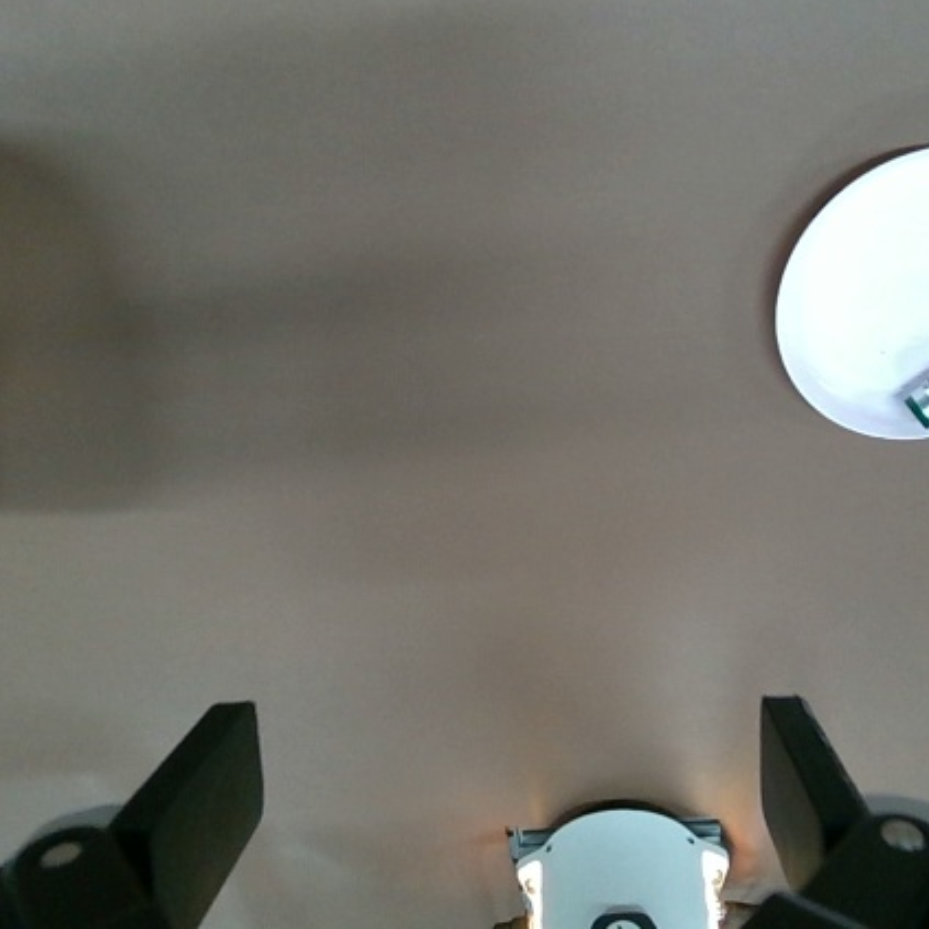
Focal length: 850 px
**wrist view, how much up or down to line the jaws with the pink plate near (892, 293) in centimeters? Roughly is fine. Use a full sentence.**
For the arm to point straight at the pink plate near (892, 293), its up/down shift in the gripper's own frame is 9 centimeters up.

**How far left or right of the fingertips is the pink plate near (892, 293) in centimeters? Roughly is fine. Use a full sentence.**
Laterally, the pink plate near (892, 293) lies away from the gripper tips by 21 centimeters right.

**Can you tell how far the pink plate near (892, 293) is from the camera in centimeters? Roughly is fine. Use a full sentence.**
Relative to the camera, the pink plate near (892, 293) sits at a depth of 51 centimeters.

